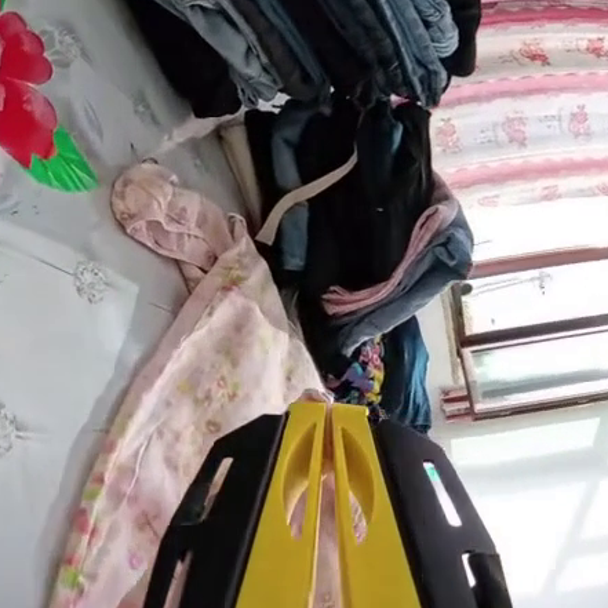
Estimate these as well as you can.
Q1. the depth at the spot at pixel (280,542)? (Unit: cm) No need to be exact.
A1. Close to 7 cm.

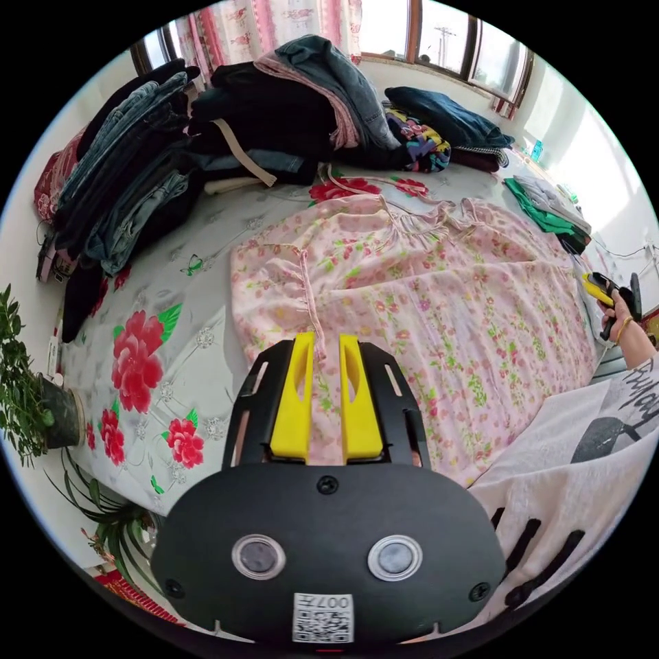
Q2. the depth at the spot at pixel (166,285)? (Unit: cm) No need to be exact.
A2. Close to 27 cm.

